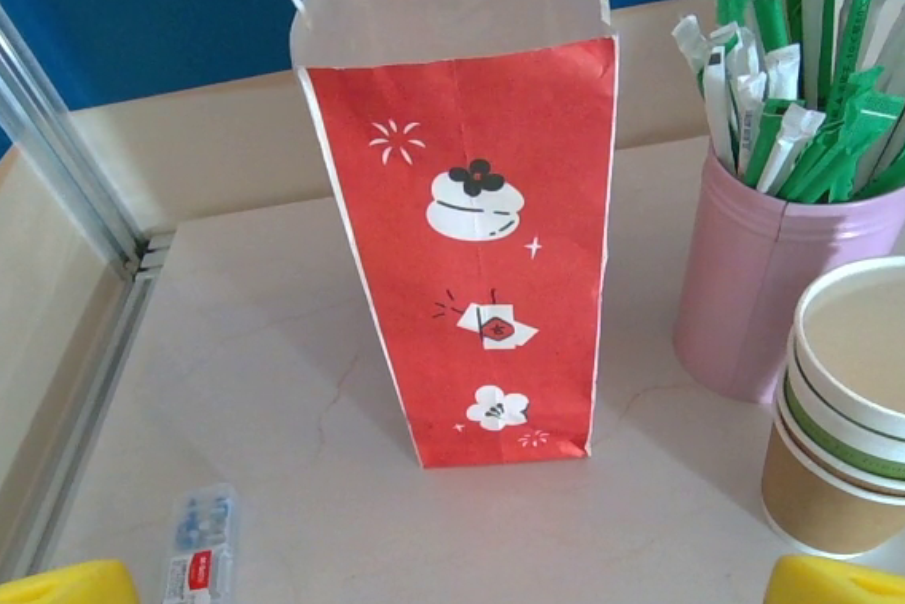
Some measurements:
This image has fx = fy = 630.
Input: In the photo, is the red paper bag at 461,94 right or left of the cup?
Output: left
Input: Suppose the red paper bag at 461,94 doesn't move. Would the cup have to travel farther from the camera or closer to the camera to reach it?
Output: closer
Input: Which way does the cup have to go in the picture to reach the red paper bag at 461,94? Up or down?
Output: up
